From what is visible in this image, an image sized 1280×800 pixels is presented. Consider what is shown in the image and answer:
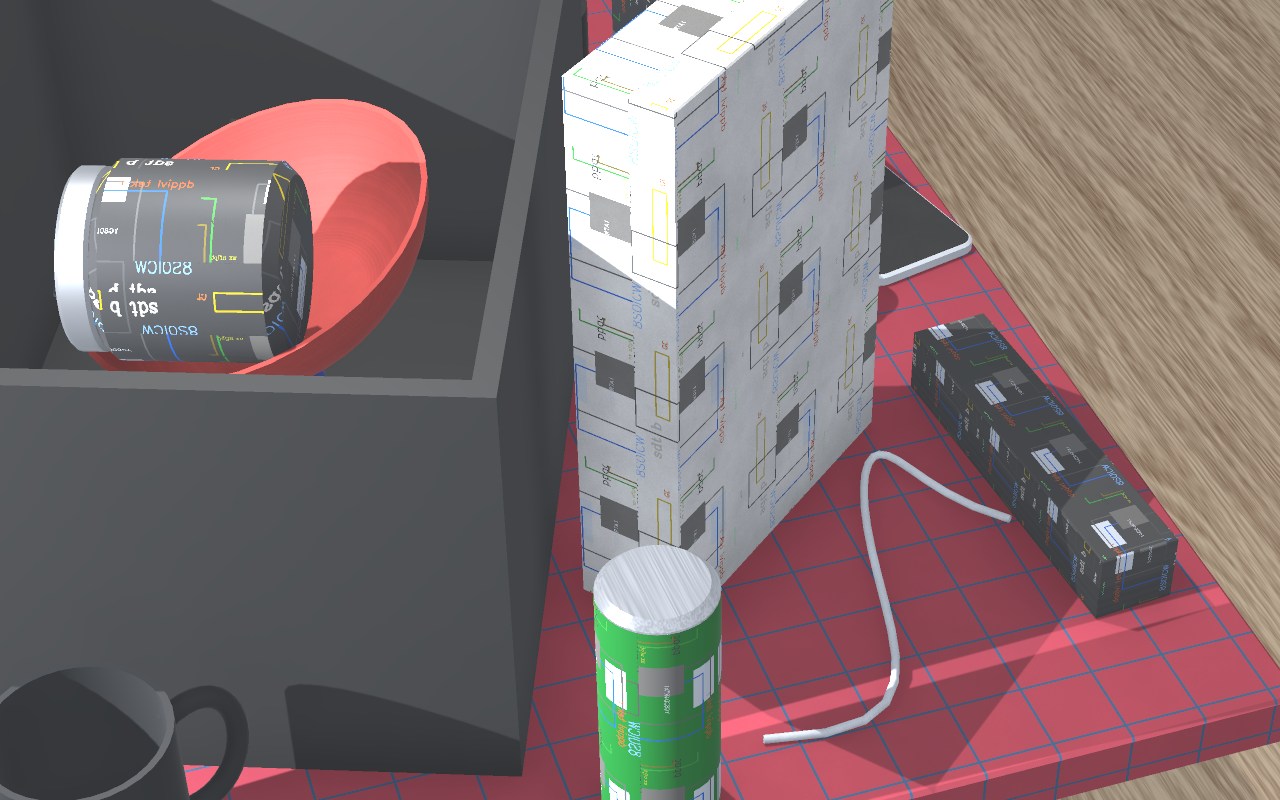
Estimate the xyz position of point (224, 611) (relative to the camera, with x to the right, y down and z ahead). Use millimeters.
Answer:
(-179, 91, 1099)

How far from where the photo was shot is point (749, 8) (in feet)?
3.611

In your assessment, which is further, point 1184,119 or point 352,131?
point 1184,119

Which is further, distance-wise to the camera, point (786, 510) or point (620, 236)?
point (786, 510)

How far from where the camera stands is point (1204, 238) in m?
2.523

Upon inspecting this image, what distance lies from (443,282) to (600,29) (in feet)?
0.953

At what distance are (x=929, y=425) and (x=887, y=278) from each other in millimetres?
123

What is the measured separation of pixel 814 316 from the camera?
123.0cm

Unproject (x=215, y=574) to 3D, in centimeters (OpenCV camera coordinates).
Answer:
(-18.0, 7.4, 108.5)

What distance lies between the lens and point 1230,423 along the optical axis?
2.301m

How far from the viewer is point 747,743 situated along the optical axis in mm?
1166

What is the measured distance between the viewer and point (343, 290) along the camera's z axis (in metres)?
1.202

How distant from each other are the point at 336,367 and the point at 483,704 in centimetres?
31.3

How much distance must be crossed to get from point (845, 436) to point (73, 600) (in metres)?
0.418

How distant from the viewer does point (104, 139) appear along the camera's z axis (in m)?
1.419

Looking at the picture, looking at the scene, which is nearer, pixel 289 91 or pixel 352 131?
pixel 352 131

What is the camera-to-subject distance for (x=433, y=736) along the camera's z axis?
3.740 ft
